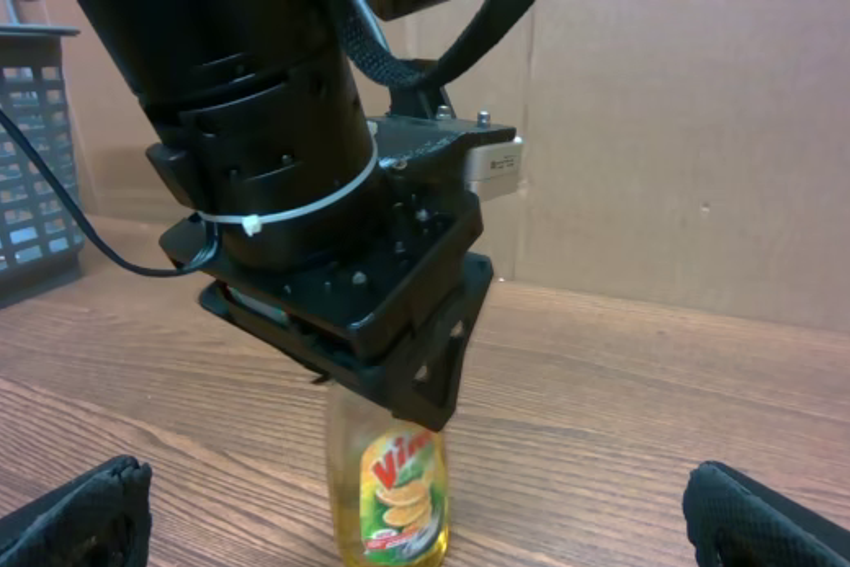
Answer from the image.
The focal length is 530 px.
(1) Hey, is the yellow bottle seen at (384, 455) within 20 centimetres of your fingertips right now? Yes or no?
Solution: Yes
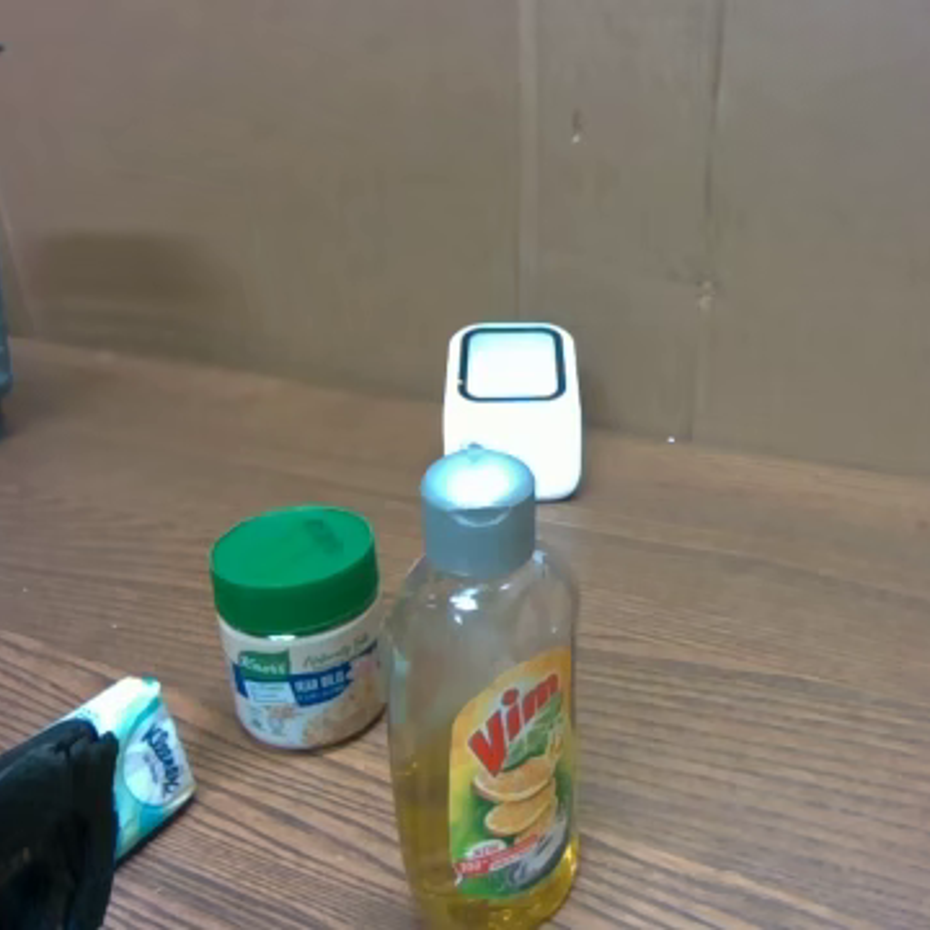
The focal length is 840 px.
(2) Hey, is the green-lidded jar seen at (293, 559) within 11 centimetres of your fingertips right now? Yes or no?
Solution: No
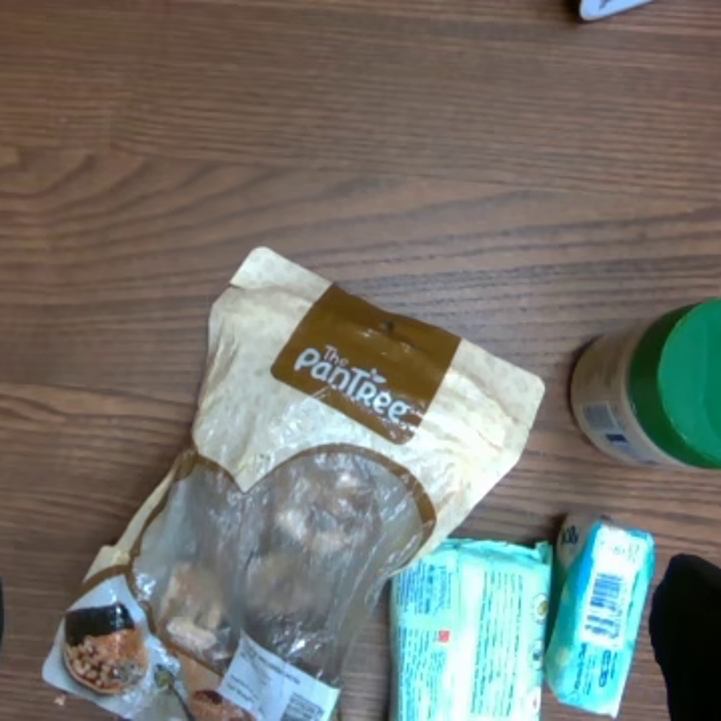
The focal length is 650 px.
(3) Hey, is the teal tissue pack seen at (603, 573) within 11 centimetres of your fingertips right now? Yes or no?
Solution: No
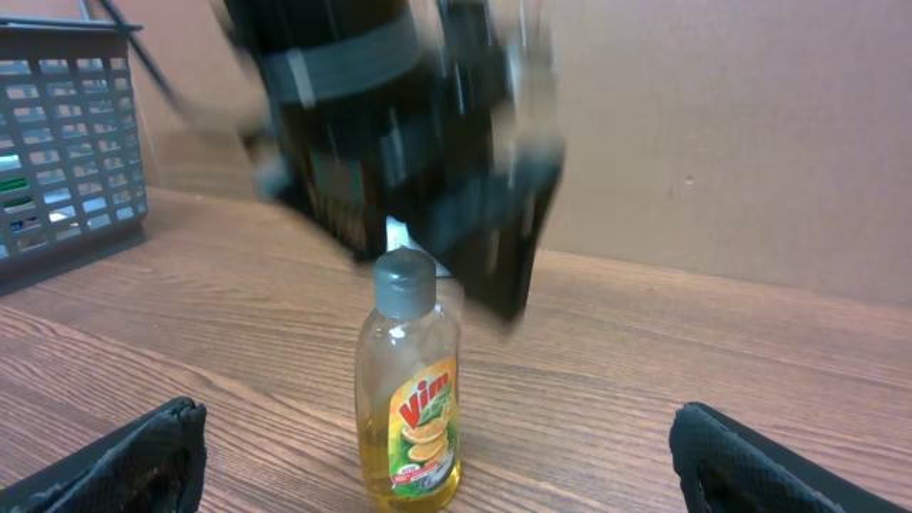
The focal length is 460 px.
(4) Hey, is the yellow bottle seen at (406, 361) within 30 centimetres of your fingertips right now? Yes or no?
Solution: Yes
